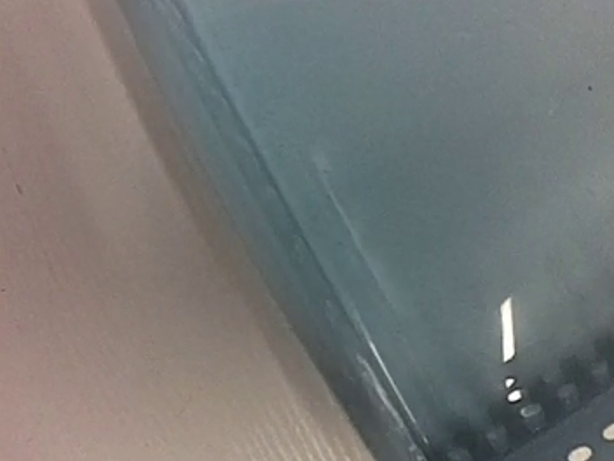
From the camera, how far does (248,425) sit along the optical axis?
191 millimetres

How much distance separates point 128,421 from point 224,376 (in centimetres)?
3.8

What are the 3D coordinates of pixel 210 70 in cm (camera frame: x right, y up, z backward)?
(-3.1, 5.0, -18.3)

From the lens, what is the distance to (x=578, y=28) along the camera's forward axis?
18.7cm

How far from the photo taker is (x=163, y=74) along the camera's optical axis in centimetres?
18.3

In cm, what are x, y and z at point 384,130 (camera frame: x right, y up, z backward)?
(2.5, 3.2, -18.6)

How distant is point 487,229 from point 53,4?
0.546ft

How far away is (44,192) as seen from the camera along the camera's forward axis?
7.30 inches

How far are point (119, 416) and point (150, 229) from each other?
2.55 inches

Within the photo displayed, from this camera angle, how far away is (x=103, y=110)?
0.607ft

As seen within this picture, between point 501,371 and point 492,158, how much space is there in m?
0.072

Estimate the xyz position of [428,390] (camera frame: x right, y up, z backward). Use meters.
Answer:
(0.040, -0.053, -0.191)

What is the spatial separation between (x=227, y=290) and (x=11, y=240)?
0.077 meters

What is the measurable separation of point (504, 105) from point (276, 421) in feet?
0.425

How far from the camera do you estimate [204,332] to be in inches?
7.44

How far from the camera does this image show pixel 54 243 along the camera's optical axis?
0.611ft

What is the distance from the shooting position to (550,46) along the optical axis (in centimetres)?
18.7

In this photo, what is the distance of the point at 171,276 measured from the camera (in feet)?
0.616
